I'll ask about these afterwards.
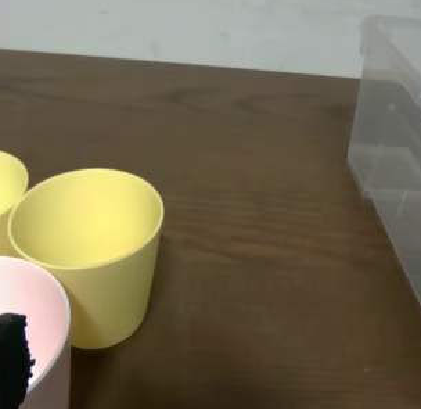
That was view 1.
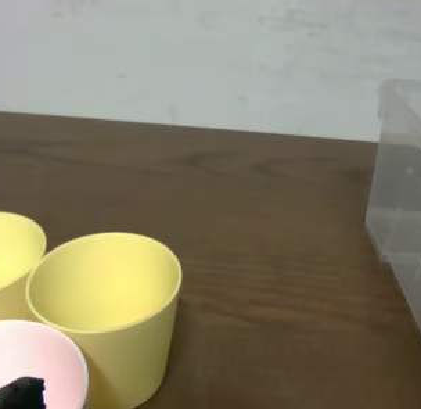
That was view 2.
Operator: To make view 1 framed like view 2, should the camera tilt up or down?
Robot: up
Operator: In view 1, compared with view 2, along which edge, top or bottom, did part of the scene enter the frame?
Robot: bottom
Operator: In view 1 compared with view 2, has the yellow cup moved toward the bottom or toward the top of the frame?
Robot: toward the top
